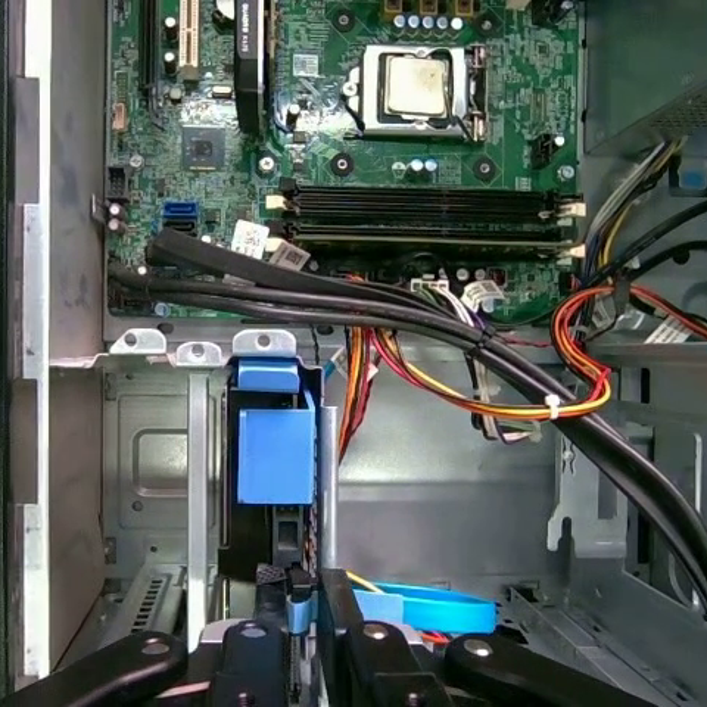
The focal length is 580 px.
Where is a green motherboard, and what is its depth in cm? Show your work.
Location: (178, 146)
Opposite edges: (108, 133), (575, 133)
Apparent size = 575 - 108 = 467 px
Physical size ~ 24.4 cm
Distance = focal length * physical size / apparent size = 580 * 24.4 / 467 = 30.3 cm
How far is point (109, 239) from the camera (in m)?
0.295
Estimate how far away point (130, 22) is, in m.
0.296
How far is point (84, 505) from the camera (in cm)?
26.7
